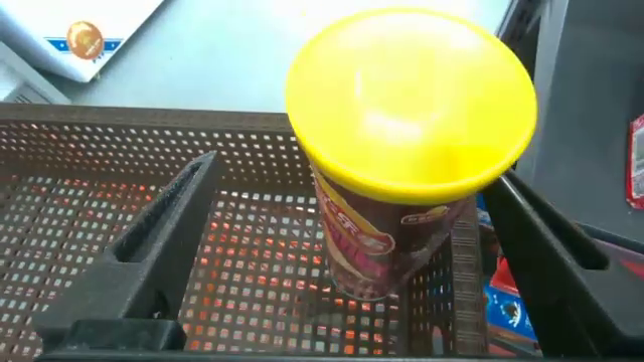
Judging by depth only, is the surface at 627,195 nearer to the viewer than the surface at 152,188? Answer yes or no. yes
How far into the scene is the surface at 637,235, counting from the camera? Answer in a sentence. The surface at 637,235 sits about 14.9cm away.
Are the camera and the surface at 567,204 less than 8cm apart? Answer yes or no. no
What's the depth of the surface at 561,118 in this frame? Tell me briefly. 18.3cm or so.
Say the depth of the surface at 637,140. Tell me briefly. Maybe 16.1cm.
